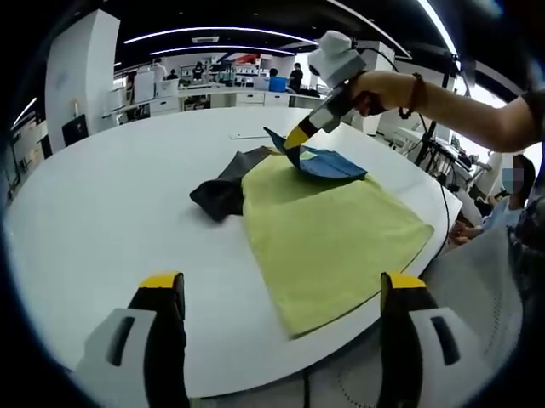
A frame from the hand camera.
Q: How much further from the lens than the point at 197,312 is the point at 265,200? Give it in mm.
A: It's 160 mm deeper.
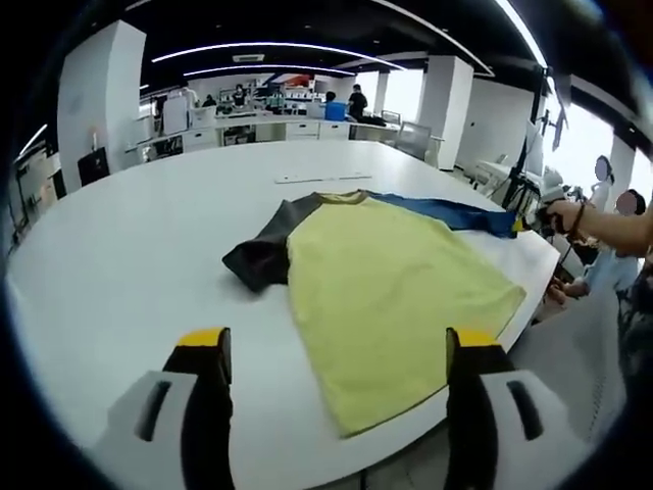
Q: How much further from the lens than the point at 272,397 is the point at 331,98? Give it in mm.
A: It's 3577 mm deeper.
